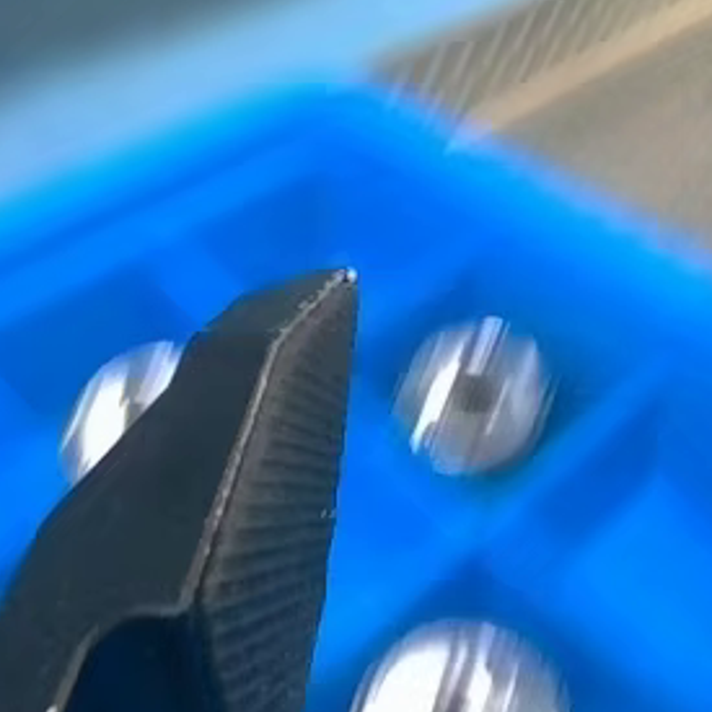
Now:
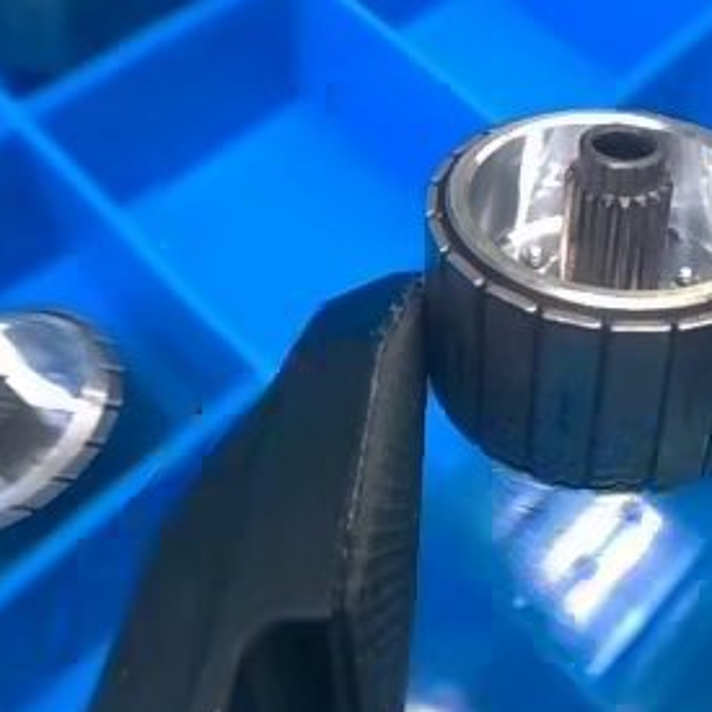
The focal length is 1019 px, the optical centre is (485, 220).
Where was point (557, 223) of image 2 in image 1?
out of view
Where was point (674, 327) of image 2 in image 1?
out of view
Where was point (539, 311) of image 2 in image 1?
out of view
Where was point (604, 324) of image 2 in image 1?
out of view
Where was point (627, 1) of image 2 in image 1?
out of view
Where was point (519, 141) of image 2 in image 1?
out of view
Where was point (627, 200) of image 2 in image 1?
out of view
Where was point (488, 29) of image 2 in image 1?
out of view
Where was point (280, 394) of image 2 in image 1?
on the gripper
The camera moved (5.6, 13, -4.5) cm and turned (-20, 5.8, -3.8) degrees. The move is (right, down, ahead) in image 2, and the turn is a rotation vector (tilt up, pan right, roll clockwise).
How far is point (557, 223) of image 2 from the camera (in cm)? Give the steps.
In image 1: out of view, so can't triangulate
Depth by eye ~ 10.8 cm
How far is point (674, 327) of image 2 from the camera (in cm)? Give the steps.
In image 1: out of view, so can't triangulate
Depth by eye ~ 8.7 cm
